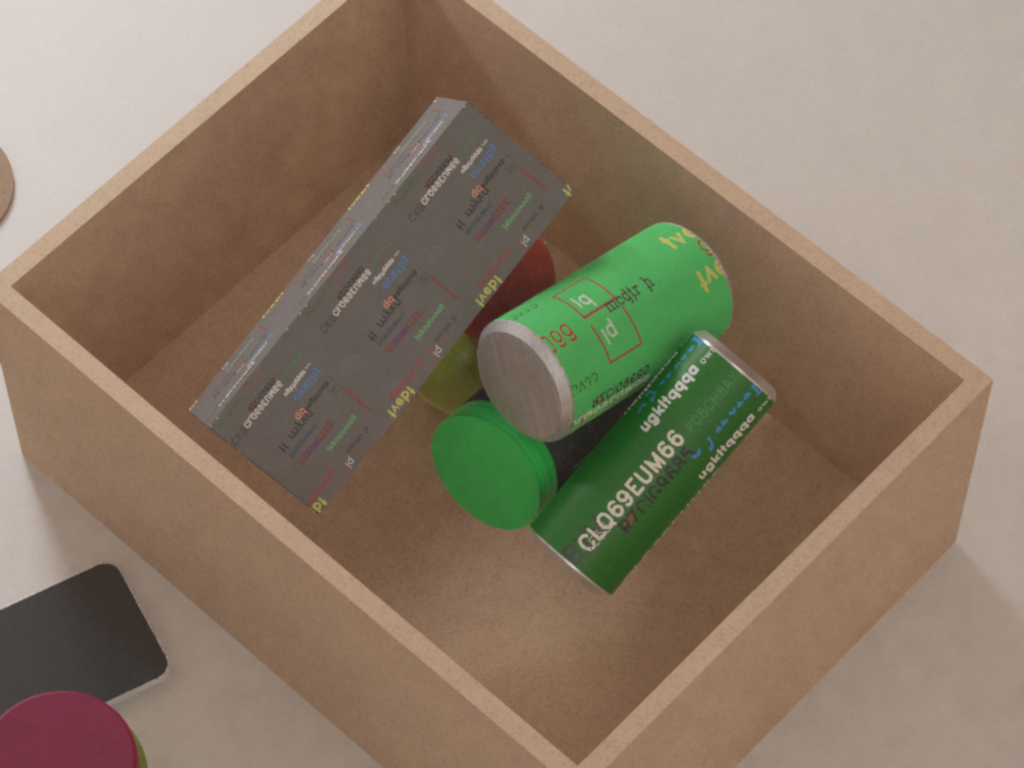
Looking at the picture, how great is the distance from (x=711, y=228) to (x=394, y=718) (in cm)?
30.1

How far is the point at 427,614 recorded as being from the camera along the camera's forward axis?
187.0 centimetres

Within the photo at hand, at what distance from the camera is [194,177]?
1.854 meters

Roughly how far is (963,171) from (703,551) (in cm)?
28.6

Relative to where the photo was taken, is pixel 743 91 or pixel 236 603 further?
pixel 743 91

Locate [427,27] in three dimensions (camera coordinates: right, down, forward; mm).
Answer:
(-45, -190, 1915)

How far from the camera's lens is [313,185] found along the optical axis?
6.459 feet

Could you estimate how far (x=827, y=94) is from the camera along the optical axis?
80.31 inches

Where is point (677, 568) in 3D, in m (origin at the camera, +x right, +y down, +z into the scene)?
(0.087, 0.097, 1.884)

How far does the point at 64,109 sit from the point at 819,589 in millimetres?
560

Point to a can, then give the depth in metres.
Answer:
(651, 464), 1.738 metres

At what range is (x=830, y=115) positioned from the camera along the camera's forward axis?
2033 millimetres

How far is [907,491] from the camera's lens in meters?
1.754

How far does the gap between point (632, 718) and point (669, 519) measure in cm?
13.2

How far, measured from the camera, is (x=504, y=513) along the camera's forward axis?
5.894 ft

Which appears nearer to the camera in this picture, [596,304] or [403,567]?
[596,304]

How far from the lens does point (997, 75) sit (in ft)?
6.715
